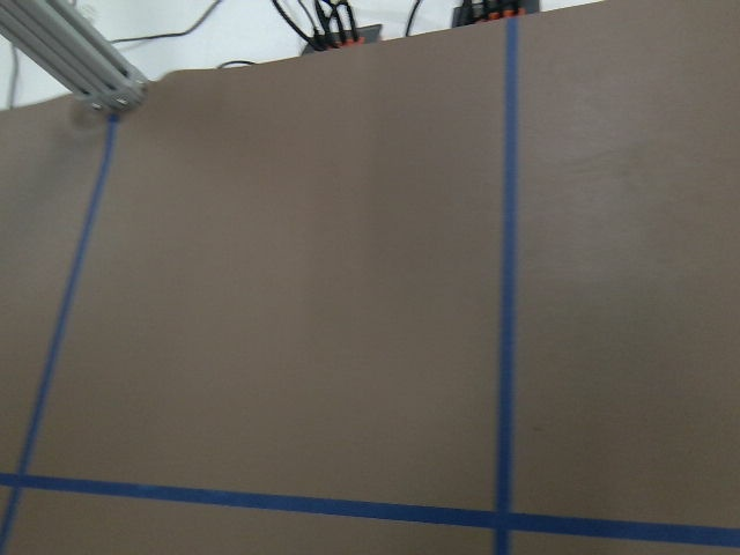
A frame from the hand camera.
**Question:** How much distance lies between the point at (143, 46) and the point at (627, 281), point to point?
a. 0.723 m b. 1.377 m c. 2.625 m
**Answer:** a. 0.723 m

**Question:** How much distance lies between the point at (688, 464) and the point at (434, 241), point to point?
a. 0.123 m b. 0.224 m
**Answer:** b. 0.224 m

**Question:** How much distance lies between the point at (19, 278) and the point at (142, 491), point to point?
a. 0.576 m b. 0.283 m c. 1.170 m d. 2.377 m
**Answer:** b. 0.283 m

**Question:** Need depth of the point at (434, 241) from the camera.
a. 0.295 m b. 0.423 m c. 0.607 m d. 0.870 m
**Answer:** b. 0.423 m

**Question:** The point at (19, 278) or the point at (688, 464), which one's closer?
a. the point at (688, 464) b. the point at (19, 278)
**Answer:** a. the point at (688, 464)

